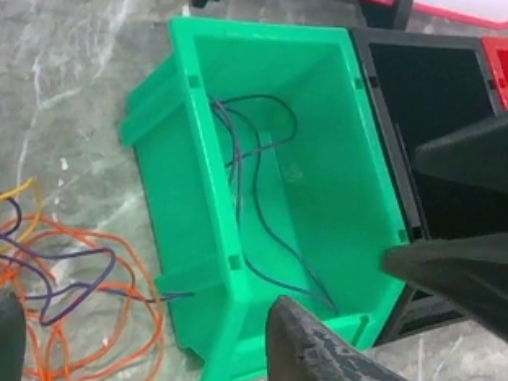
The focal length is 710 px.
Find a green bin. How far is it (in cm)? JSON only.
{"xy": [262, 78], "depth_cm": 42.2}
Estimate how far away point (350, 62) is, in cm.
39.6
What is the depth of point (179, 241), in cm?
37.0
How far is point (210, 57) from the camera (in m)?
0.37
